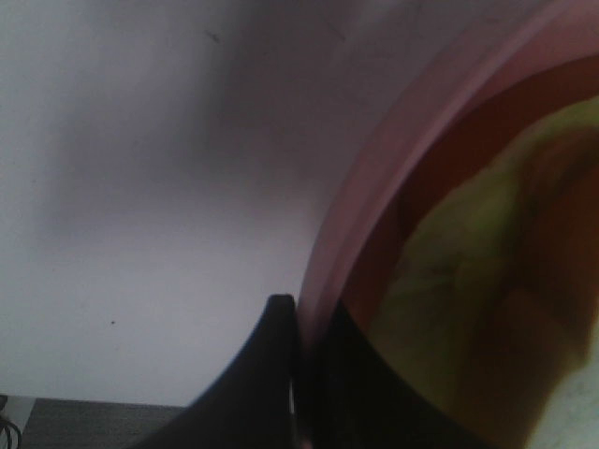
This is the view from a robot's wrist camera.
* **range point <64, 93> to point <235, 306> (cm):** 10.6
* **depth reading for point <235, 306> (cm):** 20.0
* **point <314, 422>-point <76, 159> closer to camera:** point <314, 422>
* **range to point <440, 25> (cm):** 17.4
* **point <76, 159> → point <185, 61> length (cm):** 4.7
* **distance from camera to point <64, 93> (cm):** 14.0
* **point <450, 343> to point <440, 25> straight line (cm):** 11.7
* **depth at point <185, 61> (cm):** 14.8
